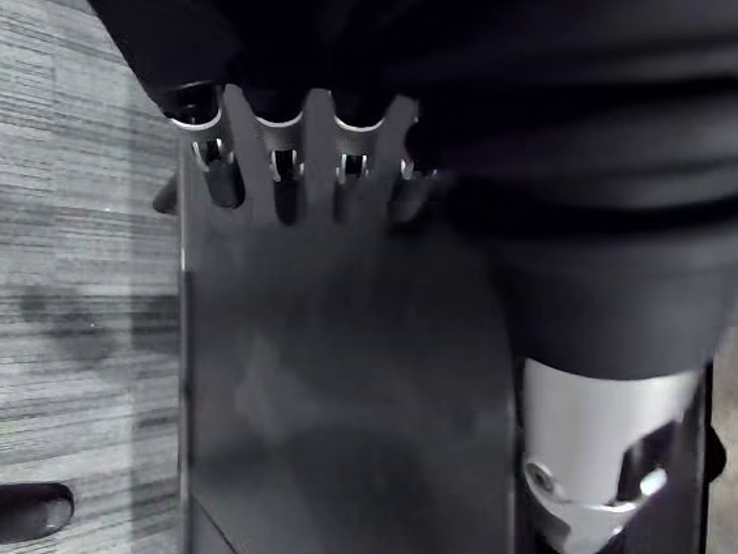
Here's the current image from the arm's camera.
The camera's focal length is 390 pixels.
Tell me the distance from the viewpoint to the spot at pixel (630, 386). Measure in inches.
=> about 3in
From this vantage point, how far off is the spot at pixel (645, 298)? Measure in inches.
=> about 2in
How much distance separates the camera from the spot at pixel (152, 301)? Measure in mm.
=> about 551mm
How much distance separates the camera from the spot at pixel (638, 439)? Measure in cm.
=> about 7cm
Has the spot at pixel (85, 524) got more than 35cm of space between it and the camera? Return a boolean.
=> true
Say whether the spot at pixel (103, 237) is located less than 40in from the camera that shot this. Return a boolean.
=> true
